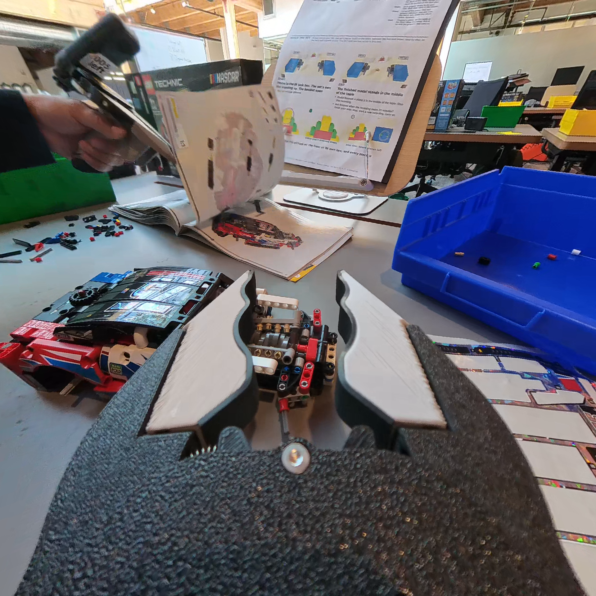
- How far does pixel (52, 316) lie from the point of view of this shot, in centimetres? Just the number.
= 20.5
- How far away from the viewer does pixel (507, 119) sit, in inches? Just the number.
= 56.3
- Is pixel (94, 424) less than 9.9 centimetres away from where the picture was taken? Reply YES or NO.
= YES
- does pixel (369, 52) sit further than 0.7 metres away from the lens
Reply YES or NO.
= NO
